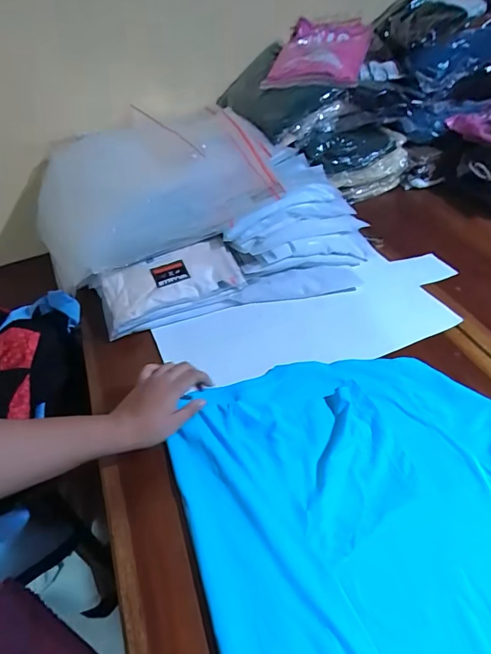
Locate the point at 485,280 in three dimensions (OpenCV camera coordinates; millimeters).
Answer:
(425, -82, 751)

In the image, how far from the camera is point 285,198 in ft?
2.442

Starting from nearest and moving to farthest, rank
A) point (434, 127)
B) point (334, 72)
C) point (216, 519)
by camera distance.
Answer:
point (216, 519)
point (334, 72)
point (434, 127)

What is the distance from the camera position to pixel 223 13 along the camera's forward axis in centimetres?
73.4

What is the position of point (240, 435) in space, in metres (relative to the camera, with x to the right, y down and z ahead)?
(-0.007, 0.140, 0.547)

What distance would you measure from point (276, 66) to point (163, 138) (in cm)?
28.5

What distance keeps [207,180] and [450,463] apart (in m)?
0.642

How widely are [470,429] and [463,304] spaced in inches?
10.74

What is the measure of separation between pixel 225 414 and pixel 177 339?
22.5 cm

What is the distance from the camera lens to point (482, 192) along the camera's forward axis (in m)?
0.938

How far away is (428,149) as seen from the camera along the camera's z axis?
38.21 inches

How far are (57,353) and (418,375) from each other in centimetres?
64.2

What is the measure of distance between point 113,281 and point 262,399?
1.125 feet

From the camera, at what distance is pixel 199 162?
0.807 metres

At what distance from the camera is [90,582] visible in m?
1.073

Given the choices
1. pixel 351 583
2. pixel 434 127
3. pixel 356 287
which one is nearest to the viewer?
pixel 351 583

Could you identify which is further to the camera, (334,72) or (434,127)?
(434,127)

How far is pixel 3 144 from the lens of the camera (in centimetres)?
104.5

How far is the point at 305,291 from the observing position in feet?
2.511

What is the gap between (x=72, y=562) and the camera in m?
1.092

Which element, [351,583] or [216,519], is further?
[216,519]

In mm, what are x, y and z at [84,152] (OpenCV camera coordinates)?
(-378, -410, 993)

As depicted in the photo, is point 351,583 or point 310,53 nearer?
point 351,583
